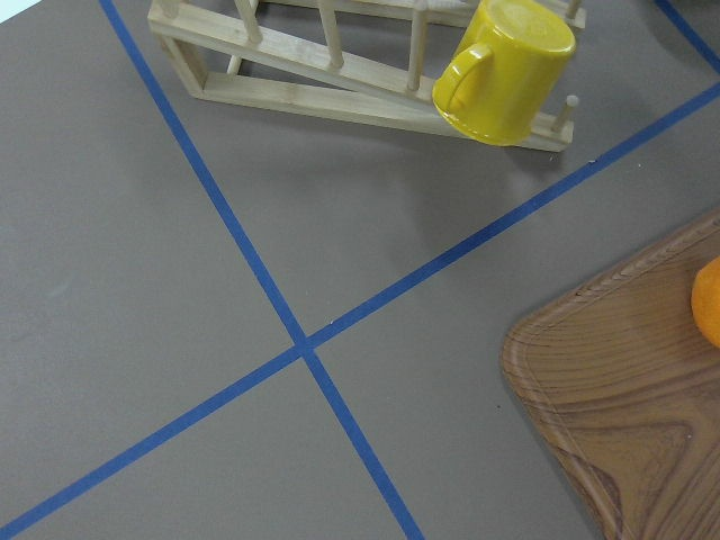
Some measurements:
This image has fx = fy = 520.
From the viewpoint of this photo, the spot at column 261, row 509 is 36.6 centimeters away.
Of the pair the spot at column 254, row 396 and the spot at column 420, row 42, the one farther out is the spot at column 254, row 396.
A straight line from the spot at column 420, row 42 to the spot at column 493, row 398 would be 24.5 centimeters long.
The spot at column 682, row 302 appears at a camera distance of 36.8 centimeters.
